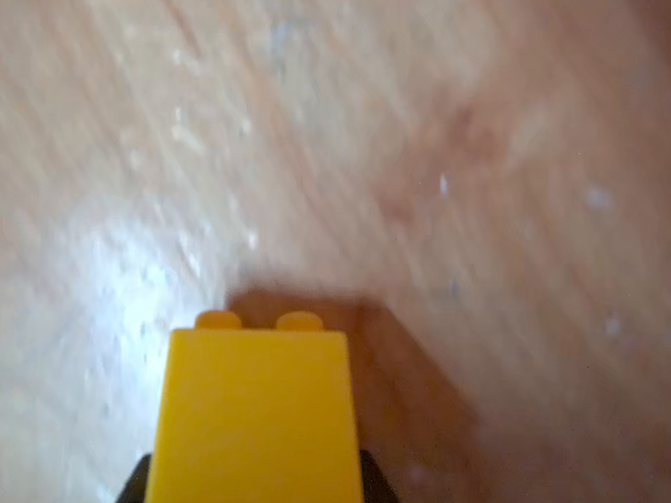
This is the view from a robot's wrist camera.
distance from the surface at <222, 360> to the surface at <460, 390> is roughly 2 inches
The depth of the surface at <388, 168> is 4 inches.
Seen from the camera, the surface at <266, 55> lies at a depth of 4 inches.
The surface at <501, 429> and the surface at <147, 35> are 4 inches apart.
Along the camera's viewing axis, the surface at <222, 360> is 3 inches out.
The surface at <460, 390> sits 4 inches from the camera.
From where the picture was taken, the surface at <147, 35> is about 4 inches away.
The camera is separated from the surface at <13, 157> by 4 inches.
